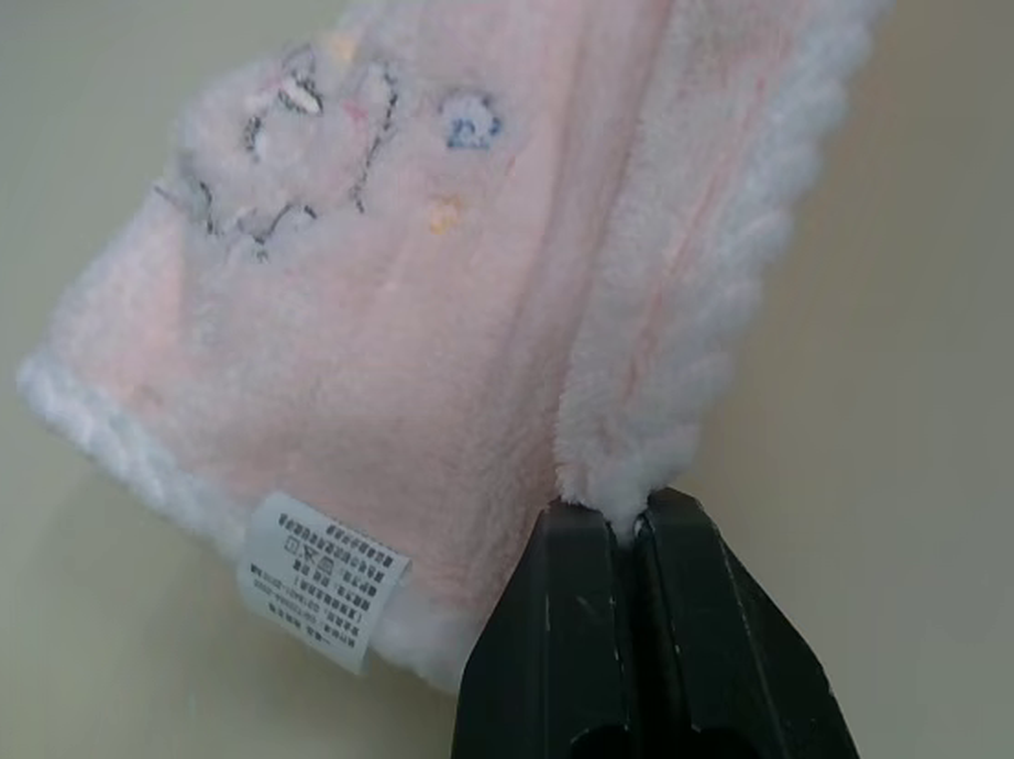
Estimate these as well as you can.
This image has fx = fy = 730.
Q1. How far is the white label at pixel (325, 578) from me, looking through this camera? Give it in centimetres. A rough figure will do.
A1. 10

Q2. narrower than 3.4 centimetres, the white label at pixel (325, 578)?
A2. yes

